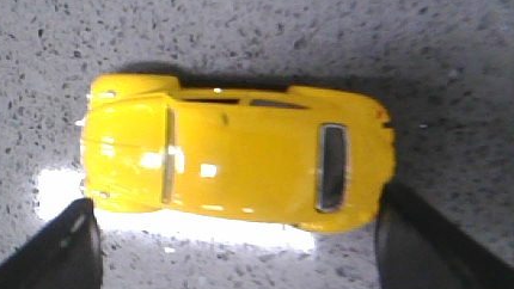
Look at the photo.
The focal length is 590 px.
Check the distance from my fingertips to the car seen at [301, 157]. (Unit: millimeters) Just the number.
59
